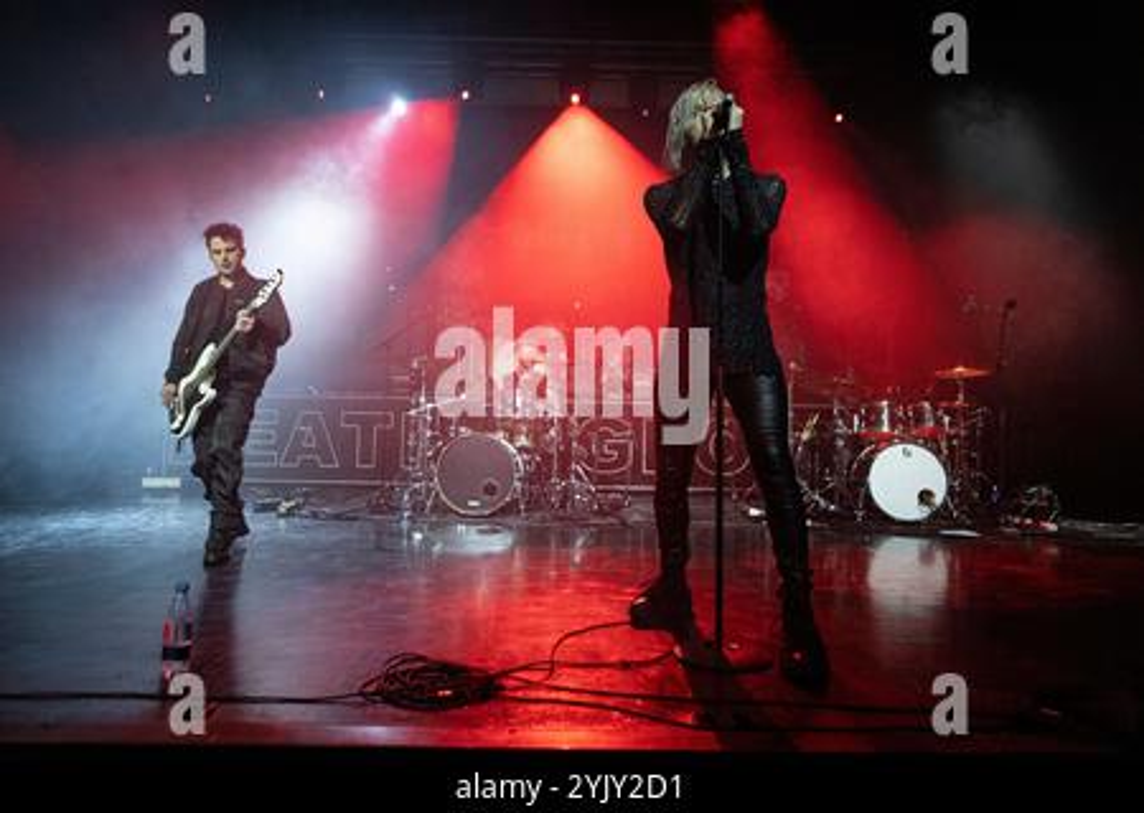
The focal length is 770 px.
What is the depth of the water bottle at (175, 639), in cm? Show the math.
Opposite edges: (177, 583), (177, 673)
True span ≈ 32.9 cm
Span in pixels = 673 − 583 = 90 px
Depth = focal length × true span ÷ span in pixels = 770 × 32.9 ÷ 90 = 281.5 cm
